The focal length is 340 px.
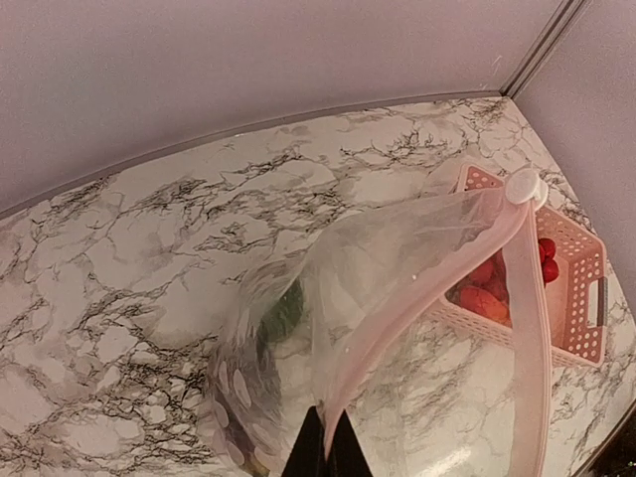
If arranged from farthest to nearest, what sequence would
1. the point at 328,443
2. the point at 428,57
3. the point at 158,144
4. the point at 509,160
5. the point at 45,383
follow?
the point at 509,160
the point at 428,57
the point at 158,144
the point at 45,383
the point at 328,443

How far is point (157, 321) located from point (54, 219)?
0.776 ft

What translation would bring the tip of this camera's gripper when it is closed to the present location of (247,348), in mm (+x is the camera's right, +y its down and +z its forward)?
(-81, 55, 243)

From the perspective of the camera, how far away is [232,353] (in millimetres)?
342

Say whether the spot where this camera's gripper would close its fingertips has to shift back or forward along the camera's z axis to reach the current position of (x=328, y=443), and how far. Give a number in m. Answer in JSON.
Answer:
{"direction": "back", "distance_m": 0.021}

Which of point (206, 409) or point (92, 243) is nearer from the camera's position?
point (206, 409)

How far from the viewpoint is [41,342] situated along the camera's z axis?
317 mm

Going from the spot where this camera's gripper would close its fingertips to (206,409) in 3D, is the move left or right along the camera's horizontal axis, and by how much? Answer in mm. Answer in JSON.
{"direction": "left", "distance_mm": 134}

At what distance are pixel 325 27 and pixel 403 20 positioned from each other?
0.126 metres

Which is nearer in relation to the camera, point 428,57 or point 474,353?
point 474,353

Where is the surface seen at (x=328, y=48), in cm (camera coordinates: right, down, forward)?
(0.6, -28.0, 42.3)

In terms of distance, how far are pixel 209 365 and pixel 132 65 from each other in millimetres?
368

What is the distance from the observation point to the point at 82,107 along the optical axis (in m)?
0.331

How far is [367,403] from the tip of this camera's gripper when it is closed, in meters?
0.304

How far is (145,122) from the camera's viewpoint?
0.408m

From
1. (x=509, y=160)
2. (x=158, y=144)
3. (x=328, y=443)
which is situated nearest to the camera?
(x=328, y=443)

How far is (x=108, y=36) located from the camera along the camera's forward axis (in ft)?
0.884

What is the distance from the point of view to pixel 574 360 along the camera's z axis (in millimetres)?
342

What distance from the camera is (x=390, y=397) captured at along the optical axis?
0.368 meters

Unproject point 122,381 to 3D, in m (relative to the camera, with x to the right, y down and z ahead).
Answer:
(-0.237, 0.160, 0.324)

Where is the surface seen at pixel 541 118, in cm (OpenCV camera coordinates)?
(48.9, -28.5, 61.2)

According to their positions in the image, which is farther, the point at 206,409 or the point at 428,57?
the point at 428,57

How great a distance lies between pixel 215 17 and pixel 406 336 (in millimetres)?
450

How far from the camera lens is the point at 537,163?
569mm

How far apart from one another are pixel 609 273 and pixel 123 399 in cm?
84.0

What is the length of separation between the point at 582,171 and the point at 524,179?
0.653 m

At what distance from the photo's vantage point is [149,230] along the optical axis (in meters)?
0.400
